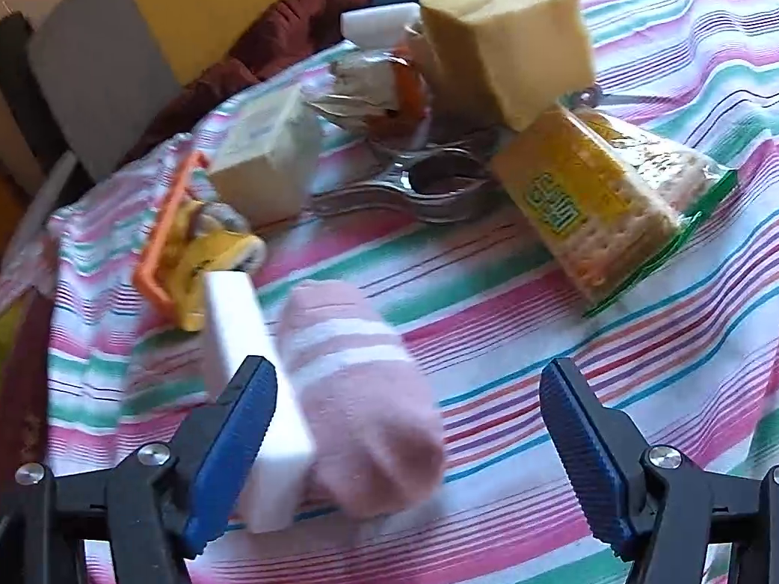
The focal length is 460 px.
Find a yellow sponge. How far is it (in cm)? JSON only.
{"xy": [509, 40], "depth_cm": 20.3}
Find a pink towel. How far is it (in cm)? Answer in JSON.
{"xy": [371, 414], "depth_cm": 13.3}
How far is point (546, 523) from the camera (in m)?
0.124
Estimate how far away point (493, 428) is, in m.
0.155
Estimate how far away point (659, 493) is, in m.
0.064
